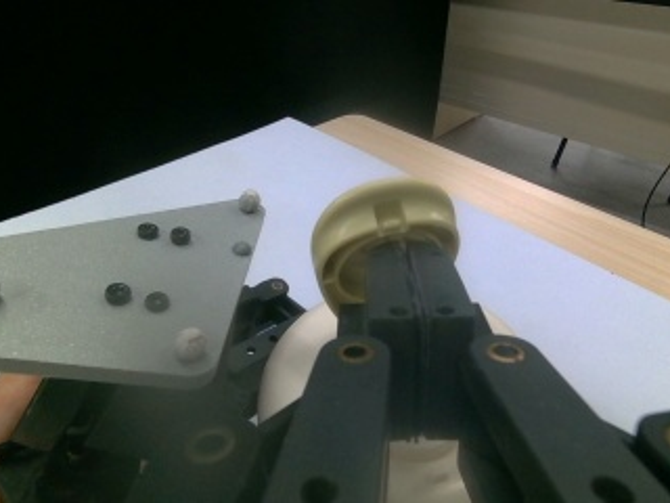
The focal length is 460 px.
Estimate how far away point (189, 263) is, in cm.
9.7
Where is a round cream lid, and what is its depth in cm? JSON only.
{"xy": [382, 225], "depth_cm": 10.0}
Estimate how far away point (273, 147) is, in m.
0.490
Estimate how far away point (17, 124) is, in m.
0.598
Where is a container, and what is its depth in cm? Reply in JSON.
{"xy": [302, 357], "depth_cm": 11.4}
